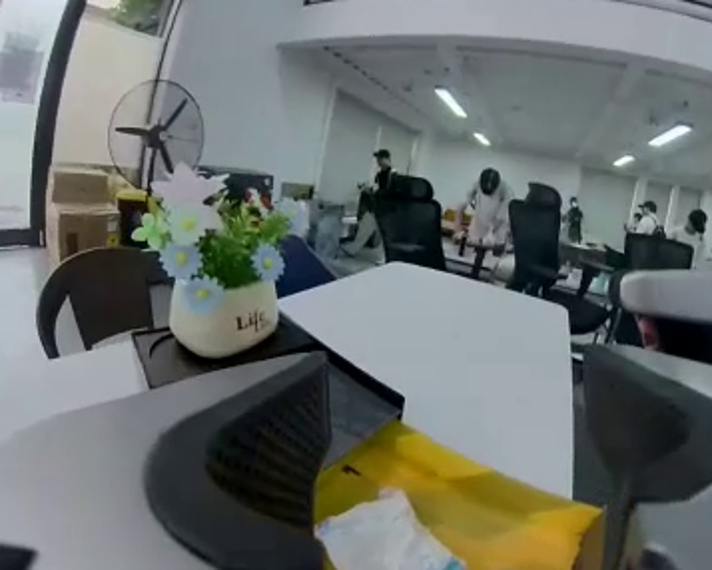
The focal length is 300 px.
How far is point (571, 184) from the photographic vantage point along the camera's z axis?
425.1 centimetres

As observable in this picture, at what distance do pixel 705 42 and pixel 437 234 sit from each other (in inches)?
103.03

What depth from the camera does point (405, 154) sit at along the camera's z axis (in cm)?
593.6

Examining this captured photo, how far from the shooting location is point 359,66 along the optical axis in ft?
12.881

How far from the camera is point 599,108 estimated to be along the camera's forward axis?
2.529m

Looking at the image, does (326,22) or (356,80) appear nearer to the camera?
(326,22)

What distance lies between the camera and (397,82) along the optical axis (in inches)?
162.72

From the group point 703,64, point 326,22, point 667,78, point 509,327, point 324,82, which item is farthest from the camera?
point 324,82

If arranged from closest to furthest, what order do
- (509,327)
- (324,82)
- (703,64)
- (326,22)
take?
(509,327), (703,64), (326,22), (324,82)

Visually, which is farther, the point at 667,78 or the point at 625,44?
the point at 667,78

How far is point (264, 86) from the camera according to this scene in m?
3.132

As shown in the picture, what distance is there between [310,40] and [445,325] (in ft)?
11.468

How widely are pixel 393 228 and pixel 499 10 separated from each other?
2.033 metres

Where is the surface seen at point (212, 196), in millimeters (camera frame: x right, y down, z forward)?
(-158, -87, 322)

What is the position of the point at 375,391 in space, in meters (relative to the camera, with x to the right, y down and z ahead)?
(0.018, 0.119, 0.346)

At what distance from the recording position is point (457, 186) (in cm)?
533.4

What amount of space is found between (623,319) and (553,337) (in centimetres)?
125.2

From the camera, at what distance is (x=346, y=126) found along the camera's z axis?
4502mm

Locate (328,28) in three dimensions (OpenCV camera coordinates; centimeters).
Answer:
(-49.3, -260.4, 253.2)

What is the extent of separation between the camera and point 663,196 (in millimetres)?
3538

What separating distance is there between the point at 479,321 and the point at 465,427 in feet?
1.128

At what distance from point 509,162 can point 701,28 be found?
417.3 cm
